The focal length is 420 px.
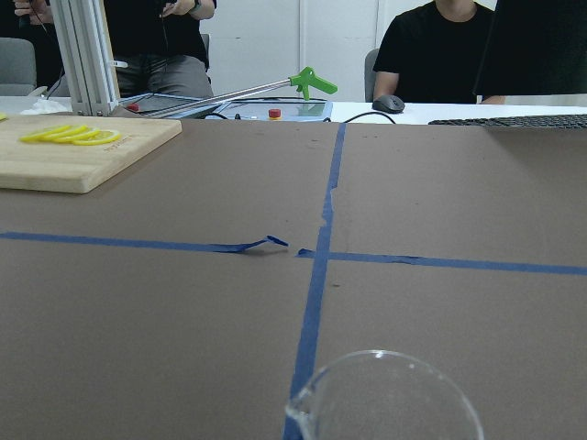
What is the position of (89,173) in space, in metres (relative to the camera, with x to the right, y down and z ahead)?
(-0.204, -0.045, 0.422)

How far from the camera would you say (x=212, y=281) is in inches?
11.17

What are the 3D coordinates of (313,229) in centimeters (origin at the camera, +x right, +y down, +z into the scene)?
(1.5, 0.9, 35.1)

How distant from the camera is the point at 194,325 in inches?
9.65

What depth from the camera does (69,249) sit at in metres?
0.323

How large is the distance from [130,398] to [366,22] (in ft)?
8.067

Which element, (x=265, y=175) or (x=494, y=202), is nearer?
(x=494, y=202)

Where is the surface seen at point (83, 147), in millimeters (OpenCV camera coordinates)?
(-247, -84, 497)

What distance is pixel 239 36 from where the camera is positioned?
2420mm

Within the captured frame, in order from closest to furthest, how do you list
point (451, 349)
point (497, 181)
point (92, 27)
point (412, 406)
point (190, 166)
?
point (412, 406) → point (451, 349) → point (497, 181) → point (190, 166) → point (92, 27)

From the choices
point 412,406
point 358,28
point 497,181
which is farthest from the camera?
point 358,28

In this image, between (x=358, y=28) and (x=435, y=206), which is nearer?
(x=435, y=206)

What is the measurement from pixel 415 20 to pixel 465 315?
1.550 metres

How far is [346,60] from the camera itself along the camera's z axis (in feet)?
7.937

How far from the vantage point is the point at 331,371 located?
21.4 centimetres

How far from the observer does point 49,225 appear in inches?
14.06

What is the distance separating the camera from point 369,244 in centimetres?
32.8

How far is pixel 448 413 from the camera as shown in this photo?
0.191m

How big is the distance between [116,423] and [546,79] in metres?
0.764

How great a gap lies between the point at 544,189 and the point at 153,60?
1538 millimetres

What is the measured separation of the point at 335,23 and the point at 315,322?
238.8 centimetres

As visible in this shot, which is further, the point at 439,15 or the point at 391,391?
the point at 439,15

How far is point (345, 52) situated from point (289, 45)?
32.0 centimetres
